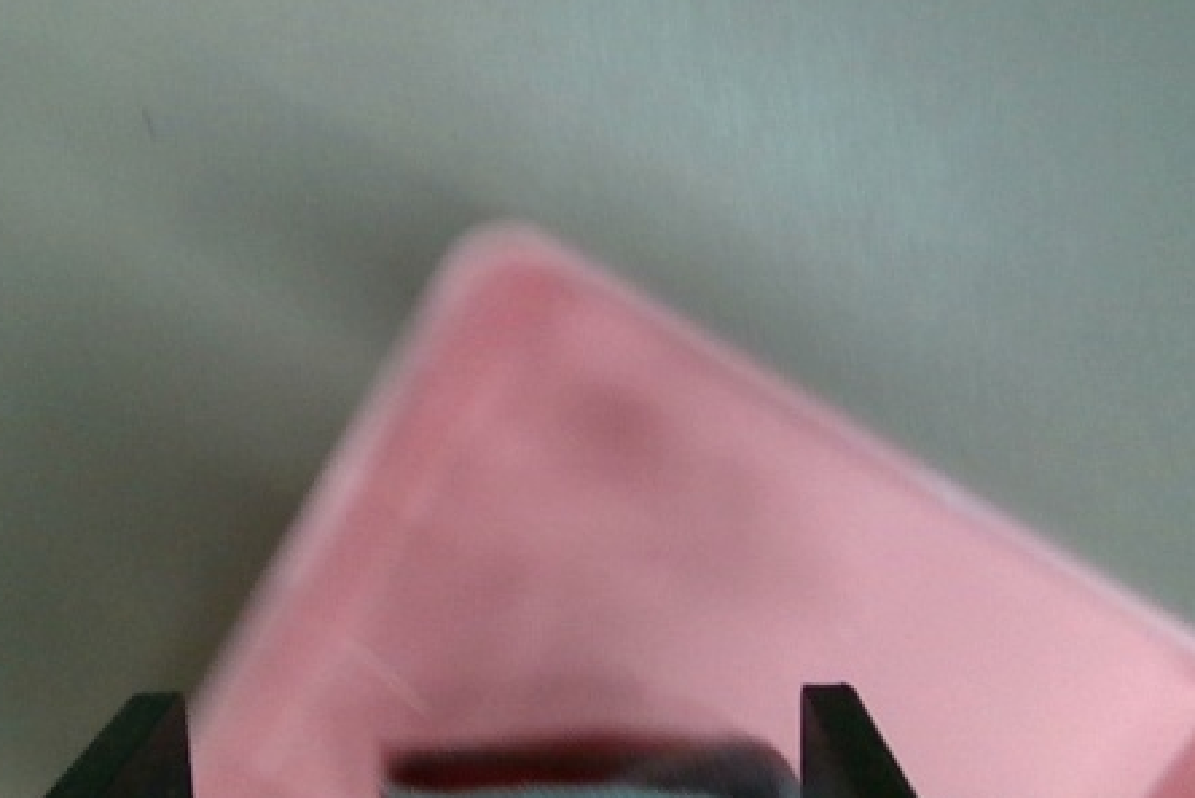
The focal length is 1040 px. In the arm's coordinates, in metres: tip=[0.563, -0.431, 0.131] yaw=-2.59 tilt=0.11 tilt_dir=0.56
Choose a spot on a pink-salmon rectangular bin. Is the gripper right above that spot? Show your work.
Pink-salmon rectangular bin: at (581, 522)
Spot straight below the gripper: (576, 483)
Offset right in the picture ≈ 0.001 m
Offset up in the picture ≈ -0.011 m
Picture right, in the arm's axes = (cos(yaw), sin(yaw)) = (cos(-2.59), sin(-2.59)) = (-0.852, -0.524)
Picture up, in the arm's axes = (-sin(yaw), cos(yaw)) = (0.524, -0.852)
Move = offset right × picture right + offset up × picture up = 0.001 × (-0.852, -0.524) + (-0.011) × (0.524, -0.852) = (-0.007, 0.009) m
Goal = tip + move = (0.563, -0.431) + (-0.007, 0.009) = (0.556, -0.422) m
Length of the move = √((-0.007)² + 0.009²) = 0.011 m
Lined up (within 0.02 m)? 0.011 < 0.02, so yes
